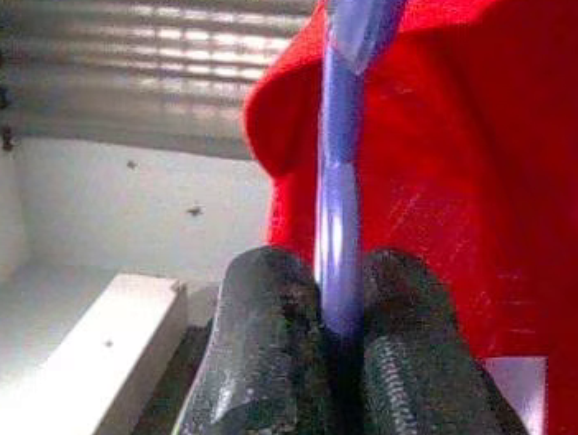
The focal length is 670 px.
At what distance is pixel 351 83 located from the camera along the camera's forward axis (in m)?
0.07

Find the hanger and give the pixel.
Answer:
[356, 42]

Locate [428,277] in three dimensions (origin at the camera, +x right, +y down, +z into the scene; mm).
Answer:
(17, 7, 82)

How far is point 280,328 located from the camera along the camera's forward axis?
6.9 cm

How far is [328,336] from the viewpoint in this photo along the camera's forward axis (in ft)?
0.24

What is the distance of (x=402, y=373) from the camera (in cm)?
6.6

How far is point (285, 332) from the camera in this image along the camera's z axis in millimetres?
69

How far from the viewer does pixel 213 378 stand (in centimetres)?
6.6

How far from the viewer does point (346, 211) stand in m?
0.08

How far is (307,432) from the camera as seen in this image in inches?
2.35
